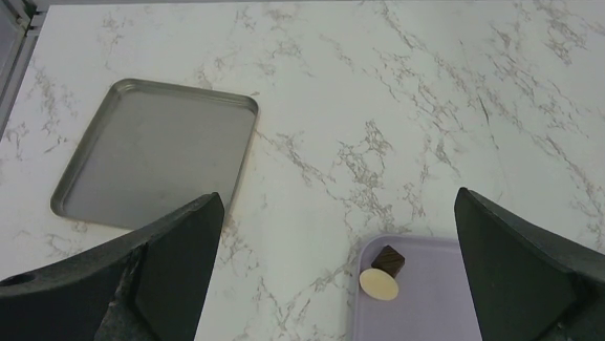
If you had to point to where the metal tray located at [161, 145] is, would you point right or left of centre?
Left
Which side of the metal tray located at [161, 145] would you tap to send it away from the middle of the picture, left or right?
Right
